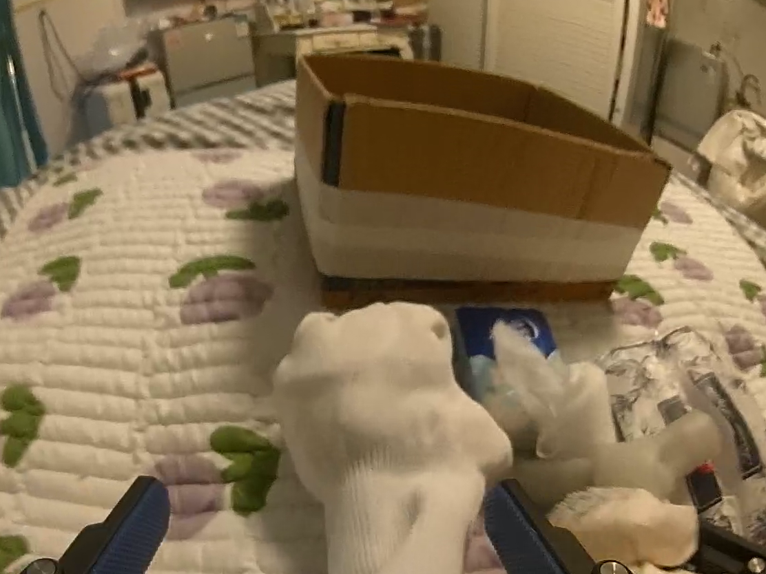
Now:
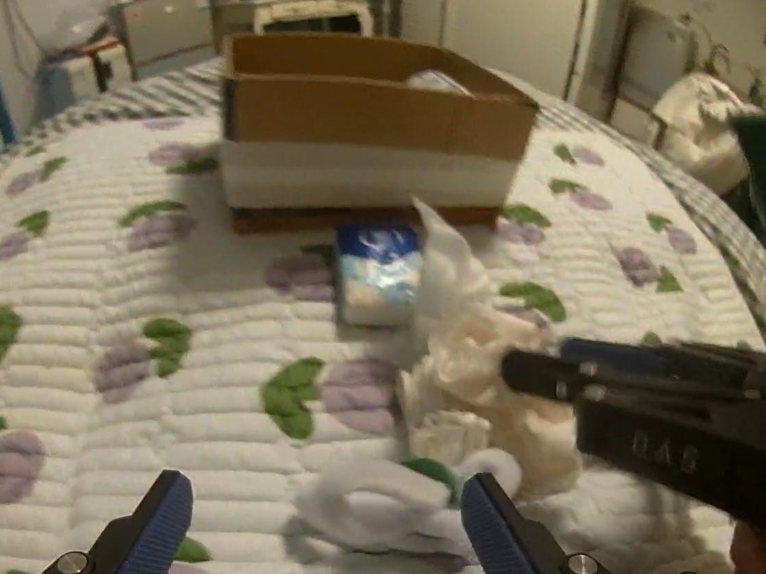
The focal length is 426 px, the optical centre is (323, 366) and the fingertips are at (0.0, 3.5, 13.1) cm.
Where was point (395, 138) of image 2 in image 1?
[524, 198]
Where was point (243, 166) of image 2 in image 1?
[342, 222]
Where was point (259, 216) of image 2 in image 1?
[358, 288]
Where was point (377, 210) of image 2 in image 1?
[493, 286]
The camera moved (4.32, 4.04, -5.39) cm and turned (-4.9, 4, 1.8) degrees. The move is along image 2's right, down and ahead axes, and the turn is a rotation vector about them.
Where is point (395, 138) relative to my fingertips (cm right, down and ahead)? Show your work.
Match in image 1: (524, 198)
Lens distortion: too large to triangulate
Depth by eye ≈ 23.4 cm
Right of the camera ≈ 4.4 cm
Down from the camera ≈ -14.1 cm
From the fingertips = (right, down, depth) − fingertips = (4.4, -14.1, 23.4) − (0.0, 3.5, 13.1) = (4.4, -17.6, 10.3) cm
Between the fingers? no
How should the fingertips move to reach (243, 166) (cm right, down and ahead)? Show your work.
Match in image 1: (342, 222)
Lens distortion: too large to triangulate
Depth by eye ≈ 23.5 cm
Right of the camera ≈ -4.9 cm
Down from the camera ≈ -12.1 cm
From the fingertips = (right, down, depth) − fingertips = (-4.9, -12.1, 23.5) − (0.0, 3.5, 13.1) = (-4.9, -15.6, 10.4) cm
Between the fingers? no
